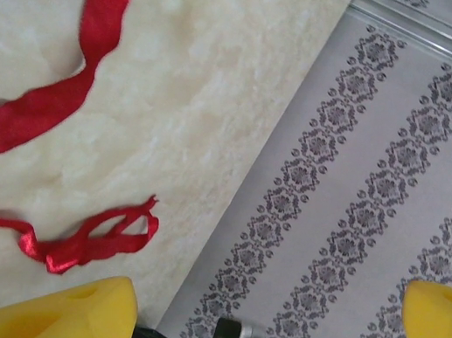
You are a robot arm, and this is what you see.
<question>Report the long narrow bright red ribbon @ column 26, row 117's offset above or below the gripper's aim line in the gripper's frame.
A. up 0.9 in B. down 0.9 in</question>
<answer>A.</answer>
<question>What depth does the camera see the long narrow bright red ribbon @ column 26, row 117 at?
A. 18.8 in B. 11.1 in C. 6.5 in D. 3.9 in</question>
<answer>C.</answer>
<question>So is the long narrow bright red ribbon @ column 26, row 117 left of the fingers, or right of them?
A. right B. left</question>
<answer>B.</answer>
